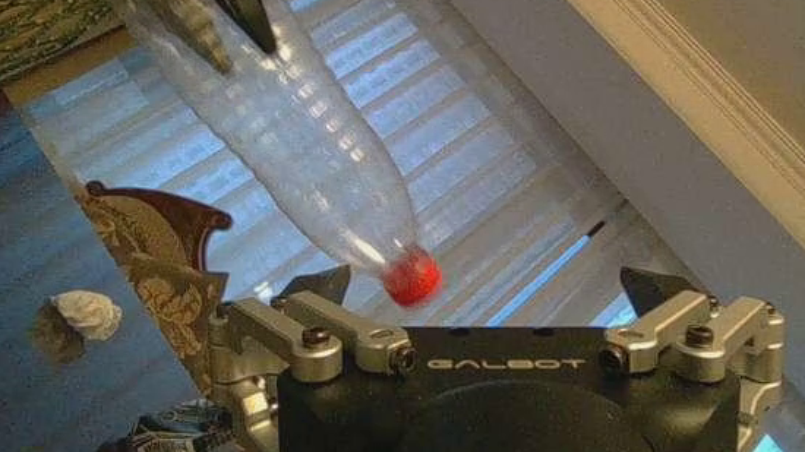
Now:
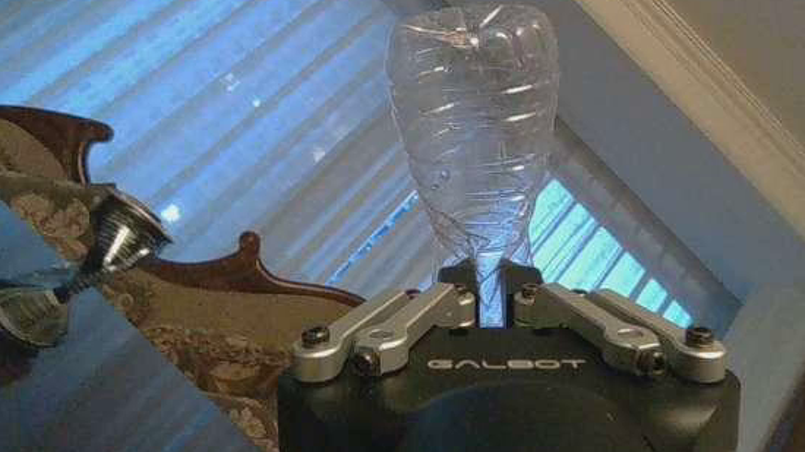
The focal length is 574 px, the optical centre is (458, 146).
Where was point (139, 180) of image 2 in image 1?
[248, 266]
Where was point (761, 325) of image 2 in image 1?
out of view
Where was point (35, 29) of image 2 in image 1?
[183, 120]
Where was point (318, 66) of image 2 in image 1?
[424, 170]
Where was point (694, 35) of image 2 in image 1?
out of view
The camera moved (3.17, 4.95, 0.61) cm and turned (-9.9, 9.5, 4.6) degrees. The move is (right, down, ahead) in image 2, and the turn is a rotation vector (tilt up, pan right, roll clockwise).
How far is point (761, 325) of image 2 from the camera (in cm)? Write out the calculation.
Match in image 1: out of view, so can't triangulate
Estimated depth ~ 219.9 cm
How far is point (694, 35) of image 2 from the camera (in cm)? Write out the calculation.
Match in image 1: out of view, so can't triangulate
Estimated depth ~ 203.9 cm
